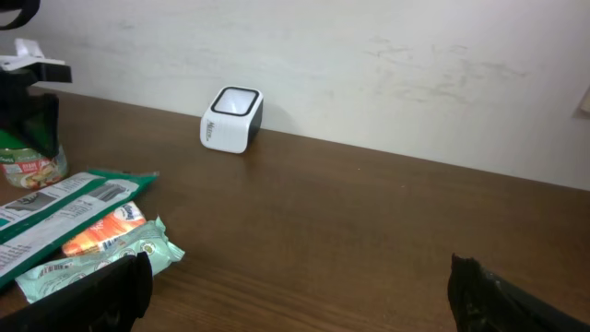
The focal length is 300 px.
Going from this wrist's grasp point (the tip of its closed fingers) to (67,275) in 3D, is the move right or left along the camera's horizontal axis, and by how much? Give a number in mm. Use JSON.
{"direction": "left", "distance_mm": 189}

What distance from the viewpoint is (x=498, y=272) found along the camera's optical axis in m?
0.347

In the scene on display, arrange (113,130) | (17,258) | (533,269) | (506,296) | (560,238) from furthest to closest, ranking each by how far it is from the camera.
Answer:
(113,130) > (560,238) > (533,269) > (17,258) > (506,296)

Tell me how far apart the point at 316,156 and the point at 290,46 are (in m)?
0.218

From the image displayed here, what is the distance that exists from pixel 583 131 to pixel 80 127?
0.926 meters

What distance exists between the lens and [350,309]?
28.5cm

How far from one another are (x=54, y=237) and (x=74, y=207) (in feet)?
0.163

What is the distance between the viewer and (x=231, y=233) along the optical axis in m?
0.361

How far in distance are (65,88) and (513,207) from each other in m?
1.006

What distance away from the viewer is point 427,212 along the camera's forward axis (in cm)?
44.2

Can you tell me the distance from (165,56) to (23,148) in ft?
1.178

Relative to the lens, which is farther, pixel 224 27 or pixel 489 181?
pixel 224 27

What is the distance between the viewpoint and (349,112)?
604 mm

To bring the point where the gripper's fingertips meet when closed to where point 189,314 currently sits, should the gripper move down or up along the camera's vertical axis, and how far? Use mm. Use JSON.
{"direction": "down", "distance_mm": 98}

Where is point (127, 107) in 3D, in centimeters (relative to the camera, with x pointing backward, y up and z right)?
(-70.1, 13.6, -38.8)

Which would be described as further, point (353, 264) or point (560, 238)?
point (560, 238)

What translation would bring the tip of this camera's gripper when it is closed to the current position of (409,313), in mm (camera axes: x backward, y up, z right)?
(-193, -109, 114)

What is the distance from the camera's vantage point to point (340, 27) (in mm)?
540

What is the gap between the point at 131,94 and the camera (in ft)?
2.331

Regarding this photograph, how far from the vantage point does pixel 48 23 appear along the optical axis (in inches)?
26.87

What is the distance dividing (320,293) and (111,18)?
0.701 m

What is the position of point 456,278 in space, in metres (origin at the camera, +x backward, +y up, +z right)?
(-0.089, -0.034, 0.050)

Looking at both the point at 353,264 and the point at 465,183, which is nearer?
the point at 353,264

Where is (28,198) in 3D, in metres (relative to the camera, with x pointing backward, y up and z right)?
(-0.347, -0.040, -0.310)

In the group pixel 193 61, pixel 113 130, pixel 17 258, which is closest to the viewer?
pixel 17 258

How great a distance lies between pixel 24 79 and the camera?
33.3 centimetres

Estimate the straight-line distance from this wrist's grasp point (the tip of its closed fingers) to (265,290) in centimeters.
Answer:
22.0
